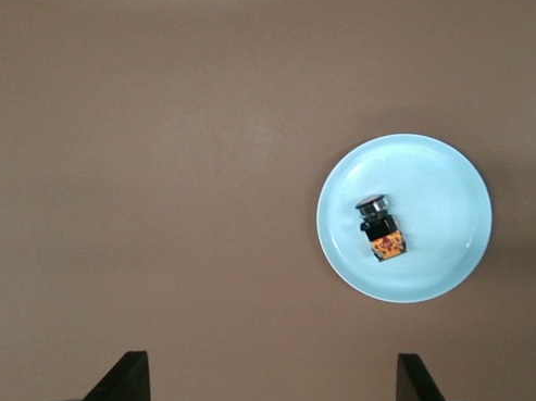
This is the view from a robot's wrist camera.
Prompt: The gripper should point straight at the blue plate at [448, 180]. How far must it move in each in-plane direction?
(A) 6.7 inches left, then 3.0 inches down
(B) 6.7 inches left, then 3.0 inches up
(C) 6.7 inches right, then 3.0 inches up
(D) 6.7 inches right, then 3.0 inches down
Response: (C)

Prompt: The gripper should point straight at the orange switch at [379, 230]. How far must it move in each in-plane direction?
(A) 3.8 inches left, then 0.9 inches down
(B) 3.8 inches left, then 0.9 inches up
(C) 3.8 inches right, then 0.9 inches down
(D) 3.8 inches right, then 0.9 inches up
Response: (D)

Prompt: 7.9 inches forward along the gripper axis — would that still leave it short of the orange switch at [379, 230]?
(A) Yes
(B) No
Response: (A)

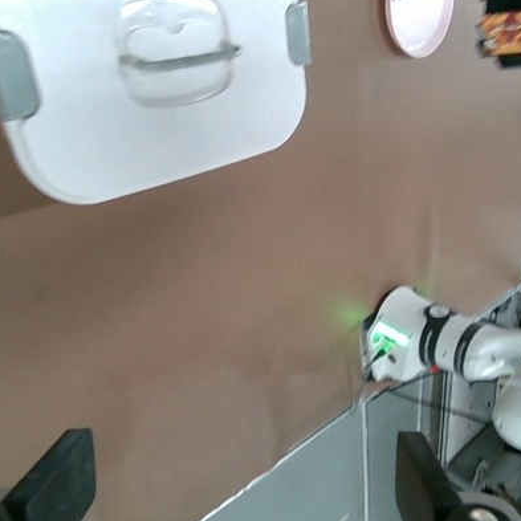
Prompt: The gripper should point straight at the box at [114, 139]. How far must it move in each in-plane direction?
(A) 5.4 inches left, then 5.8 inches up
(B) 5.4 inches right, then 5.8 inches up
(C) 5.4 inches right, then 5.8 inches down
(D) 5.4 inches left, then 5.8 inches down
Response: (A)

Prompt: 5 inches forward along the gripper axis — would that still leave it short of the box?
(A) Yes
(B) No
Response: (A)

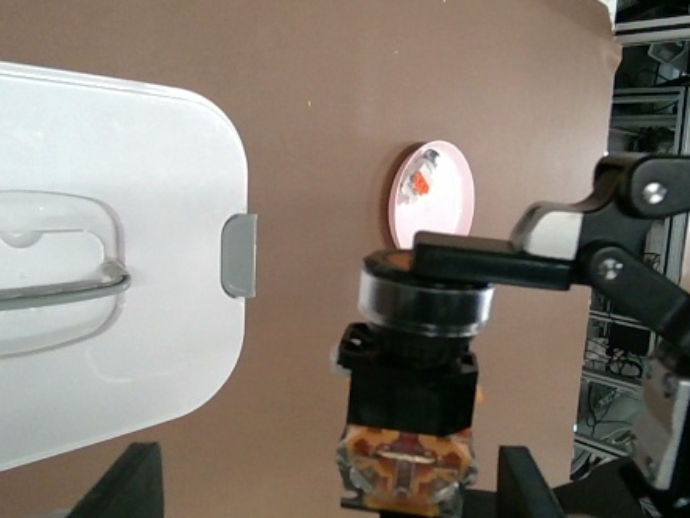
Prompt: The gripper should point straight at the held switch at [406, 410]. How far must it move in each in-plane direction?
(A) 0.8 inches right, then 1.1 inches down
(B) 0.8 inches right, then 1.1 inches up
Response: (B)

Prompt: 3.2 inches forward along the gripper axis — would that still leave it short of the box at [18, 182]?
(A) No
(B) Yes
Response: (B)

